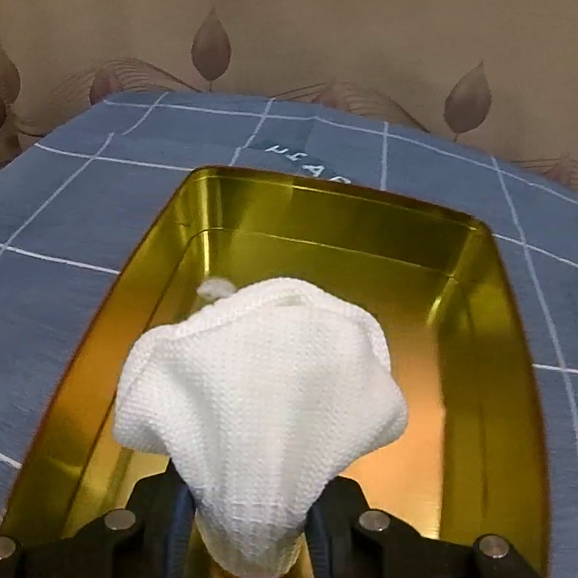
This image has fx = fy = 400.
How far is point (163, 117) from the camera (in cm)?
35.8
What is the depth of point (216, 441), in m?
0.092
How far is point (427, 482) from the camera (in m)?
0.154
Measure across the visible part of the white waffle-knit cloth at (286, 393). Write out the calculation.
True span ≈ 6.5 cm
Opposite edges: (183, 478), (376, 321)
Apparent span = √((376 − 183)² + (478 − 321)²) = 249 px
